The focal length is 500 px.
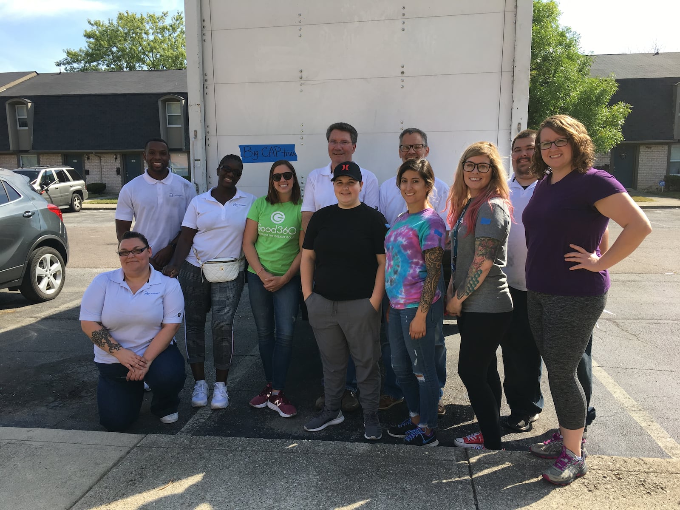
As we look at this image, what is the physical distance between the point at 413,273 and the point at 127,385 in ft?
6.82

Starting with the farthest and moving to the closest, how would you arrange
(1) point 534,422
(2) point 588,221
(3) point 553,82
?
(3) point 553,82 > (1) point 534,422 > (2) point 588,221

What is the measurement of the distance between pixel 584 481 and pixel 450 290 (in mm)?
1212

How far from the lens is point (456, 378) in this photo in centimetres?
435

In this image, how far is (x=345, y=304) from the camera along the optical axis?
3088mm

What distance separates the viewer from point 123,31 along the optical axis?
1778 inches

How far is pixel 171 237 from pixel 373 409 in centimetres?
206

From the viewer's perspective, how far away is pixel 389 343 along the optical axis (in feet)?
10.6

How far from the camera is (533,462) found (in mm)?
2736

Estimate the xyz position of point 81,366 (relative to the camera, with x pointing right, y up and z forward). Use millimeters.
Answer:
(-2395, -1031, 4621)

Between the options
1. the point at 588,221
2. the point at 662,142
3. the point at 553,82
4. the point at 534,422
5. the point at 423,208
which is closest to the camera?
the point at 588,221

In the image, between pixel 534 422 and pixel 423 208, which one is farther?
pixel 534 422

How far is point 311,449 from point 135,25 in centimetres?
5101

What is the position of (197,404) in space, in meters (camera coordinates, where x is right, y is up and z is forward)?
(-1.07, -1.13, 3.74)

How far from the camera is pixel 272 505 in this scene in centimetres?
242

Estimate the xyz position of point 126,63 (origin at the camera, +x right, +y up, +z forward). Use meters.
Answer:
(-19.63, 17.67, 45.88)

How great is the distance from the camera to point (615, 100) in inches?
1049

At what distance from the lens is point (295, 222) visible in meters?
3.56

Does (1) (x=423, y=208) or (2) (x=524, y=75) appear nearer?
(1) (x=423, y=208)

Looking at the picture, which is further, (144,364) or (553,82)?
(553,82)

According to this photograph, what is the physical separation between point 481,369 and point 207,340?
3.55 metres

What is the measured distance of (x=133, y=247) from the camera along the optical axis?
3.26 metres

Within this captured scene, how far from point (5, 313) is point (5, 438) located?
13.1ft
